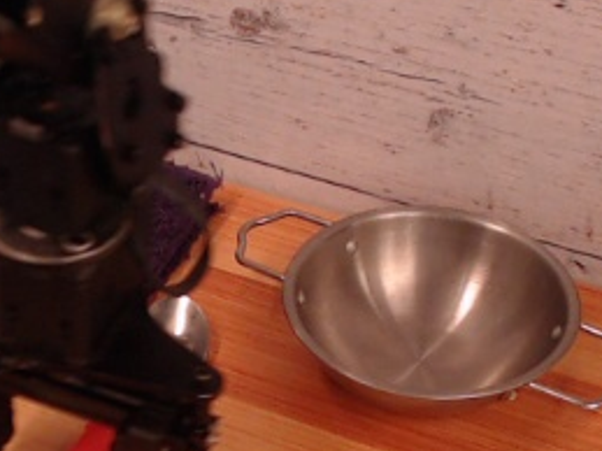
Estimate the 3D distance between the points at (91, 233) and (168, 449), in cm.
7.8
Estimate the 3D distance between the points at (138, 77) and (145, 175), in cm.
3.3
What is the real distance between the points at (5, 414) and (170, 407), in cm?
8.0
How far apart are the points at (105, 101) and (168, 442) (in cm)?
12.0
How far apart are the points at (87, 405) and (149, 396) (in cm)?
2.2
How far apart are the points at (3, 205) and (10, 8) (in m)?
0.085
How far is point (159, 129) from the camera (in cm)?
36.7
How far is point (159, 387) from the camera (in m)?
0.400
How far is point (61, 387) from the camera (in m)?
0.423
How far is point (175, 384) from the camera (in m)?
0.401
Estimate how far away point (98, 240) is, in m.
0.373
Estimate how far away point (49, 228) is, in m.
0.370
